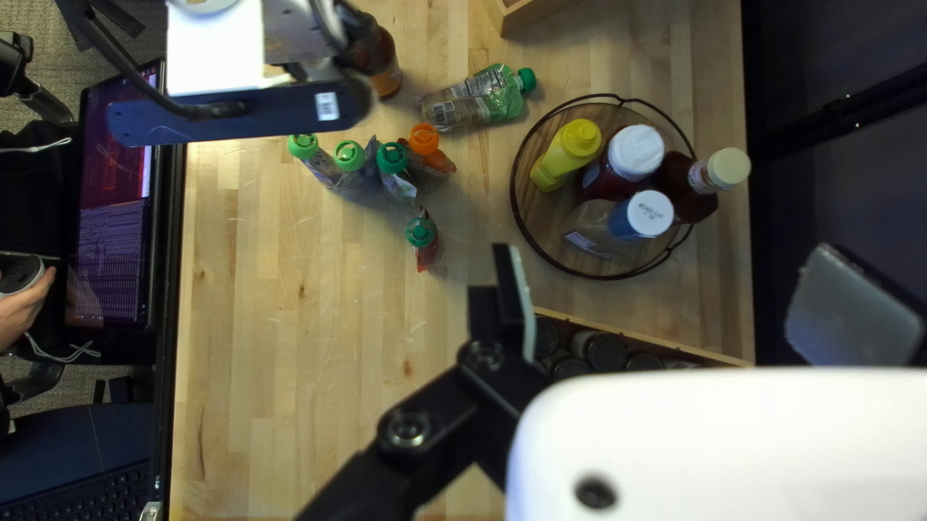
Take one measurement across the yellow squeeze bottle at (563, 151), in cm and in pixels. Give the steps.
Actual size ≈ 4.2 cm
Opposite edges: (553, 139), (577, 168)
Size in the image = √((577 − 553)² + (168 − 139)²) = 38 px
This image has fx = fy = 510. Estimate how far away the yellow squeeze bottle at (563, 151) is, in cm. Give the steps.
Depth = focal length × actual size ÷ size in the image = 510 × 4.2 ÷ 38 = 56.4 cm
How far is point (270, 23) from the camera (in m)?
0.360
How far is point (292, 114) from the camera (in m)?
0.327
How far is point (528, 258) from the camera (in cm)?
68.1
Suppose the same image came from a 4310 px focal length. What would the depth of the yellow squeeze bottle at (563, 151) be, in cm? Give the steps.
Depth = focal length × actual size ÷ size in the image = 4310 × 4.2 ÷ 38 = 476.4 cm
